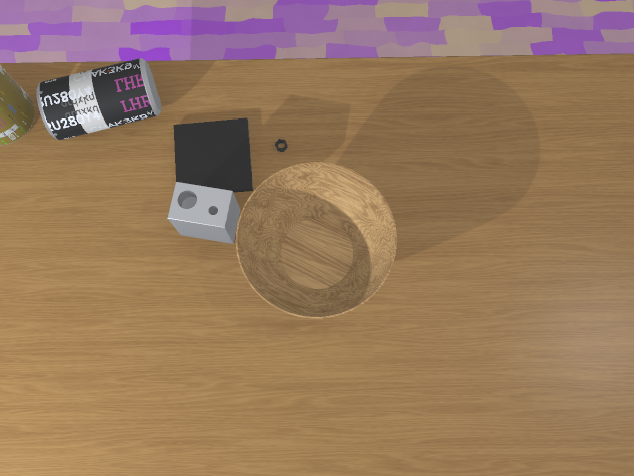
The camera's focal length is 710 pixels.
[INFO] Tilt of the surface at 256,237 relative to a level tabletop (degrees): 59
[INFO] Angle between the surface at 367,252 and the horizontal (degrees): 57
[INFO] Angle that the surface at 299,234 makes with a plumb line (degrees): 90
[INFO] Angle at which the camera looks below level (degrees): 76
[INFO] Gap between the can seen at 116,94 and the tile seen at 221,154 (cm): 1.9
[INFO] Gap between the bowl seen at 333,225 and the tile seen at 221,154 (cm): 5.2
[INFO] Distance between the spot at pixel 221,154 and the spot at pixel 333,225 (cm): 15.3
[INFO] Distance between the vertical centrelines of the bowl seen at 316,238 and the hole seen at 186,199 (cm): 14.1
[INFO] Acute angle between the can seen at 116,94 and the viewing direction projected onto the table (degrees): 78
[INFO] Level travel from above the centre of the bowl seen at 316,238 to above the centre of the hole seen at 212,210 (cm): 11.1
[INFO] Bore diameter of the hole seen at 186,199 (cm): 2.0
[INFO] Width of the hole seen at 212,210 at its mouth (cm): 1.0
